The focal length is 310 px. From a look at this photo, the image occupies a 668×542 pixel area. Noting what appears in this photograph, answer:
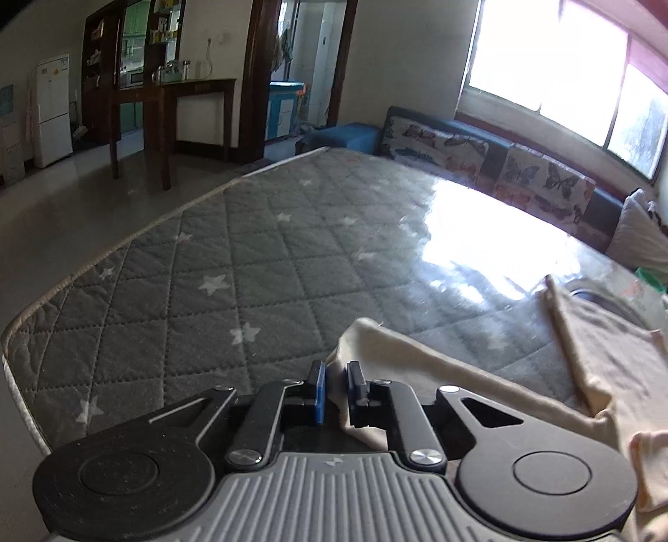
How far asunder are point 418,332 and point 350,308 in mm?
56

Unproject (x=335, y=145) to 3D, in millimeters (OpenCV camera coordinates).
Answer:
(-6, -660, 1274)

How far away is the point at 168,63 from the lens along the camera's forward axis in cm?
190.6

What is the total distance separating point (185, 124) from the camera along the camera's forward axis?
2.315 metres

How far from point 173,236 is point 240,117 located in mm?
2456

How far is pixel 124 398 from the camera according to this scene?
0.482 feet

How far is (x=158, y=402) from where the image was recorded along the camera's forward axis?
5.99 inches

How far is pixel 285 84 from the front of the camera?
2.762m

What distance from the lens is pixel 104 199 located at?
1.743 metres

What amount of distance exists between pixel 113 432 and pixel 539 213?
6.389 feet

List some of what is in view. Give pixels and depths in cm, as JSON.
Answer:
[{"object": "tabletop", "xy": [251, 266], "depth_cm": 26.3}]

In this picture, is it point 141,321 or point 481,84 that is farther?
point 481,84

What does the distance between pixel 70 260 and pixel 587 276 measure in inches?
80.38

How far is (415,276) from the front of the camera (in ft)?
0.955

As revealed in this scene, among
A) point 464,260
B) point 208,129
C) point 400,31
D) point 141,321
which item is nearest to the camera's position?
point 141,321

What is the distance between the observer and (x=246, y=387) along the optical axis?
0.173m

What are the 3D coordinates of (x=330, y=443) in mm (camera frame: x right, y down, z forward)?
(-3, 81, 154)

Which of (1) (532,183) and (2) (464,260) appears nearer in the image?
(2) (464,260)
